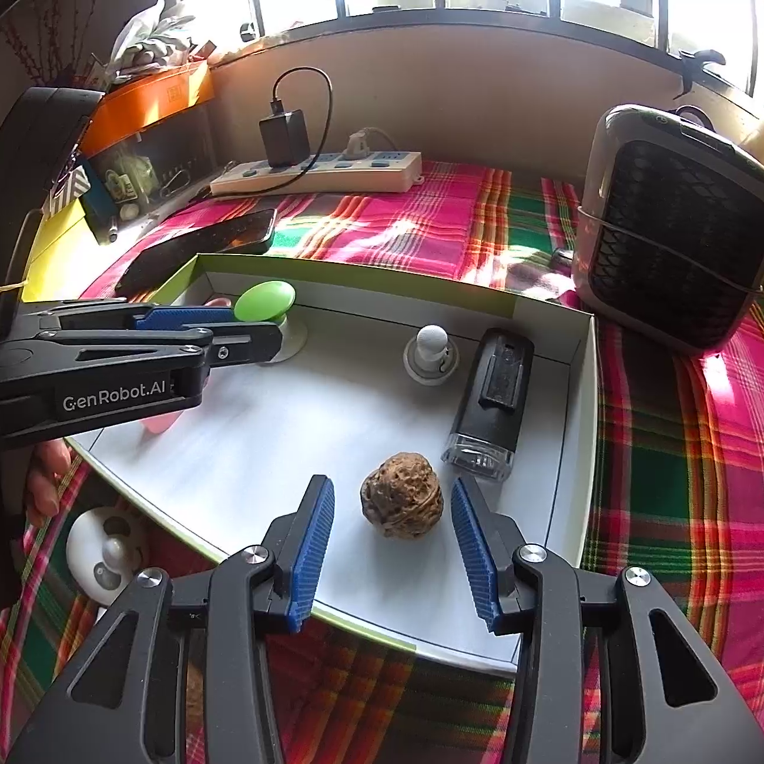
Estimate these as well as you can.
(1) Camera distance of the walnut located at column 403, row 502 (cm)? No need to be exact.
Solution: 11 cm
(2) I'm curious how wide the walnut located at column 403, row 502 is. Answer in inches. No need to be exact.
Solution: 1 in
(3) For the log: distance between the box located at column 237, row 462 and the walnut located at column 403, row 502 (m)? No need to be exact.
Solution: 0.09 m
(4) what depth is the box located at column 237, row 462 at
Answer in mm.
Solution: 153 mm
